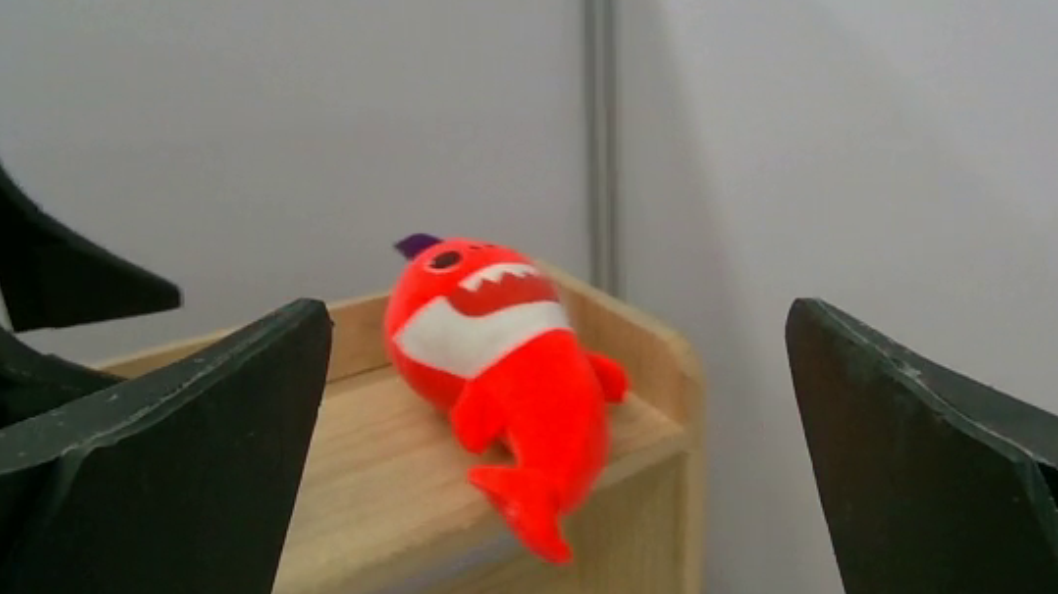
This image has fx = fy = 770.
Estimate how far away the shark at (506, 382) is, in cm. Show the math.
Actual size ≈ 8.7 cm
Edge pixels: (450, 429), (571, 329)
Size in the image = √((571 - 450)² + (429 - 329)²) = 157 px
Depth = focal length · actual size / size in the image = 770 · 8.7 / 157 = 42.7 cm
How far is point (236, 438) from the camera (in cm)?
10.6
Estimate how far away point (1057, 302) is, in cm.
53.0
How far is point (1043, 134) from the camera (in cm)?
51.6
